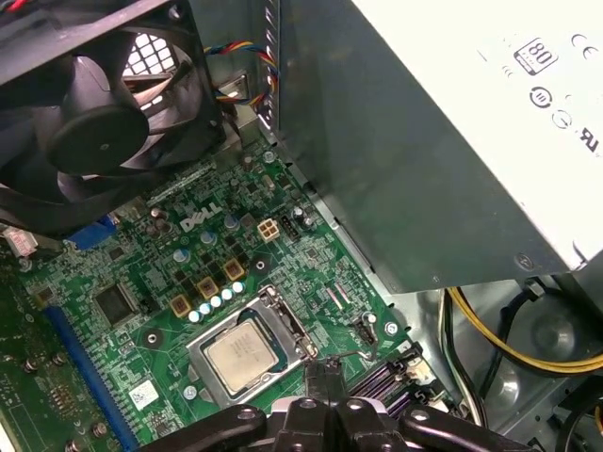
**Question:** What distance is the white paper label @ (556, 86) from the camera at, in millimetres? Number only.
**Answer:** 103

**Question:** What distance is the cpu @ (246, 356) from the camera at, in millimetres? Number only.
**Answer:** 211

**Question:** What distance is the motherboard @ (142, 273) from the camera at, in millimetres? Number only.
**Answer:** 222

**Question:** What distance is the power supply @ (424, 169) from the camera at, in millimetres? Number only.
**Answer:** 124

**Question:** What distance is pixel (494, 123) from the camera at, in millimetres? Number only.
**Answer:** 100

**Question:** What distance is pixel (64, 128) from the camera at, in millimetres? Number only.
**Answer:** 121

